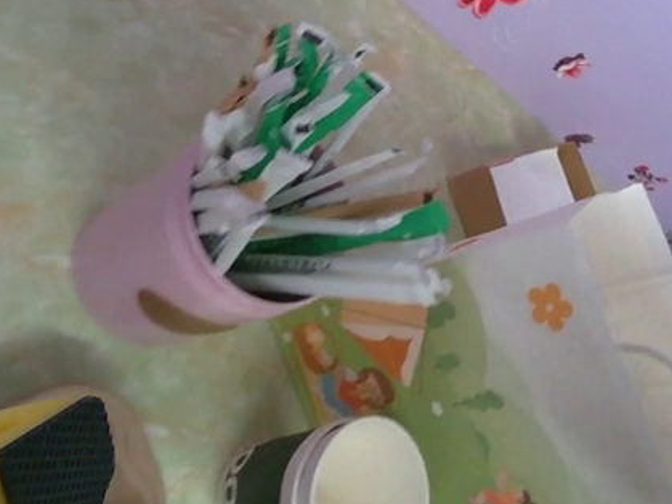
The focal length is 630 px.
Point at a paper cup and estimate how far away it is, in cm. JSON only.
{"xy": [331, 498], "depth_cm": 42.9}
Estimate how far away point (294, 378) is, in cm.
48.5
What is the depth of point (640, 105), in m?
0.821
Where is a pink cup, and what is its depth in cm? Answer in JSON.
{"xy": [149, 286], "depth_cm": 33.3}
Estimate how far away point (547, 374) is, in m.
0.339
